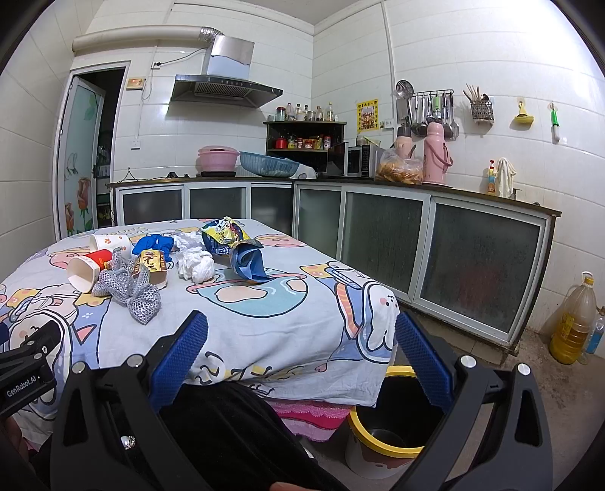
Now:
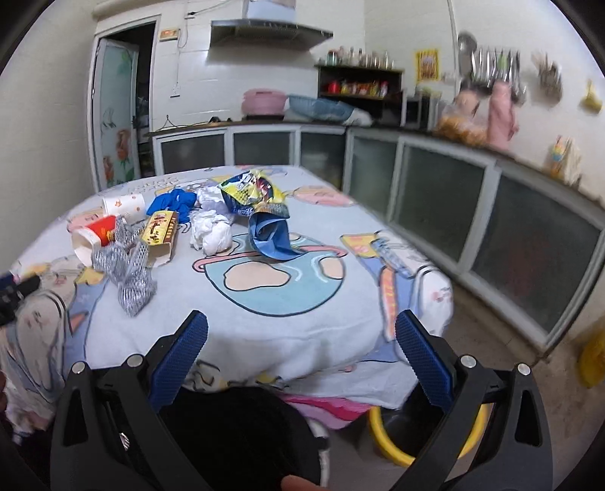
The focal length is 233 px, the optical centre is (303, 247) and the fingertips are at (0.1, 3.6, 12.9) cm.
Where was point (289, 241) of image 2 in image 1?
[263, 267]
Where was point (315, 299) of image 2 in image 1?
[289, 305]
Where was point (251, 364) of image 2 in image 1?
[248, 353]
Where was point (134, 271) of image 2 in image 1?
[143, 288]
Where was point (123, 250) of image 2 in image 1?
[129, 273]
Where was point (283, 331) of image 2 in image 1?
[269, 327]
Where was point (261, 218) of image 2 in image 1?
[241, 249]
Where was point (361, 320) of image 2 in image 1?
[326, 319]
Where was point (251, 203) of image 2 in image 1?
[227, 242]
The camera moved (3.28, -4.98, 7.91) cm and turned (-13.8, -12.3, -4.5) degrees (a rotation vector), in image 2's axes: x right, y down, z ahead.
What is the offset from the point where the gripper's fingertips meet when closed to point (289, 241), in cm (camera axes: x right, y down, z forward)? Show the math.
Match in image 1: (263, 267)
Lens distortion: small
Without the rotation = (263, 267) rotated by (13.8, 12.3, 4.5) degrees = (314, 209)
Parallax in y = 209 - 241 = -32 px
Pixels from centre = 209 - 247 = -38 px
Depth = (focal length · move down - pixels from centre · move ahead) / parallax = (233 · (-4.98) - (-38) · 7.91) / (-32) = (-1160.34 - (-300.58)) / (-32) = -859.76 / (-32) = 26.9 cm
Right of the camera = (x - centre x) · depth / focal length = (289 - 303) · 26.9 / 233 = -1.6 cm
Down from the camera = (y - centre y) · depth / focal length = (241 - 247) · 26.9 / 233 = -0.7 cm
Offset = (right, down, depth) - fingertips = (-1.6, -0.7, 26.9) - (0.1, 3.6, 12.9) = (-1.7, -4.3, 14.0) cm
Is that point where the fingertips would close? no
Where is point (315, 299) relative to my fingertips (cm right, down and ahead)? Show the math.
Match in image 1: (289, 305)
Lens distortion: small
Without the rotation = (289, 305) rotated by (13.8, 12.3, 4.5) degrees = (337, 249)
Parallax in y = 249 - 299 = -50 px
Pixels from centre = 249 - 247 = 2 px
Depth = (focal length · move down - pixels from centre · move ahead) / parallax = (233 · (-4.98) - 2 · 7.91) / (-50) = (-1160.34 - 15.82) / (-50) = -1176.16 / (-50) = 23.5 cm
Right of the camera ≈ 1.3 cm
Down from the camera ≈ 5.4 cm
Offset = (right, down, depth) - fingertips = (1.3, 5.4, 23.5) - (0.1, 3.6, 12.9) = (1.2, 1.8, 10.6) cm
Is that point where the fingertips would close? no
